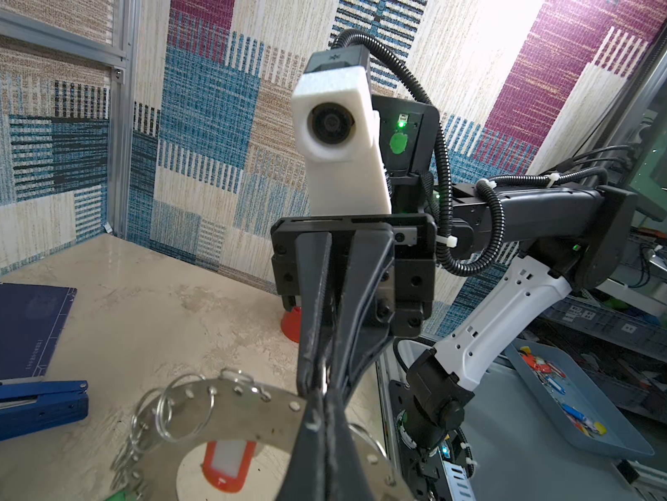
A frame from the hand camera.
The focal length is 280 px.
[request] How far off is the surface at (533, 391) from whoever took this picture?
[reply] That's 71.9 centimetres.
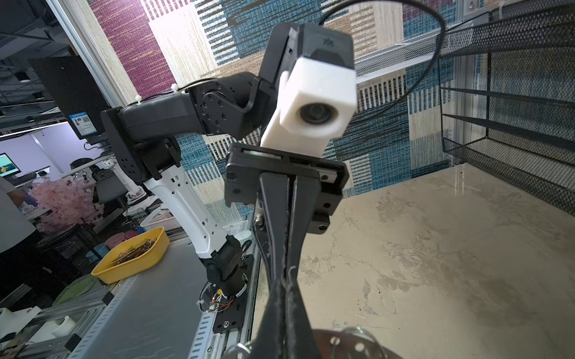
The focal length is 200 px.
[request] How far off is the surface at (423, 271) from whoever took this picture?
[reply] That's 41.6 centimetres.
